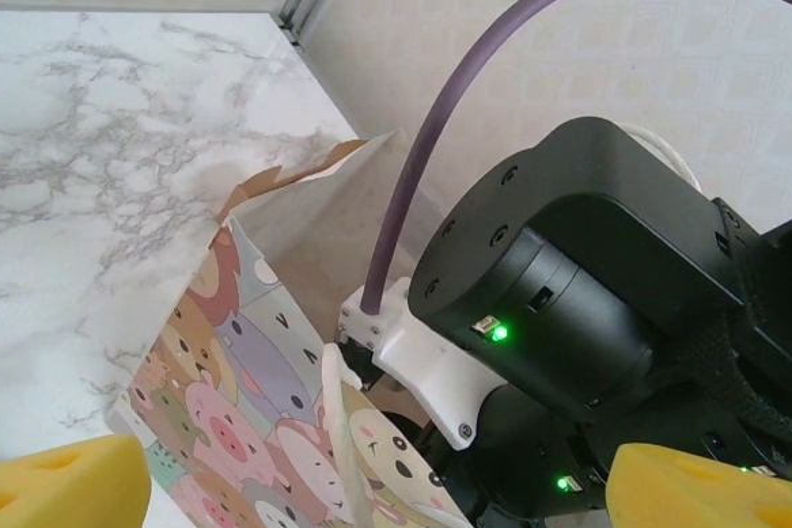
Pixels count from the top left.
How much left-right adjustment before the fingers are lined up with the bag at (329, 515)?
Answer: 2.3 cm left
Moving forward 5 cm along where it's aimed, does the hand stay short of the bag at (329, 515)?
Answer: yes
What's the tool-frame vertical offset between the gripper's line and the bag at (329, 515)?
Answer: 13.0 cm down
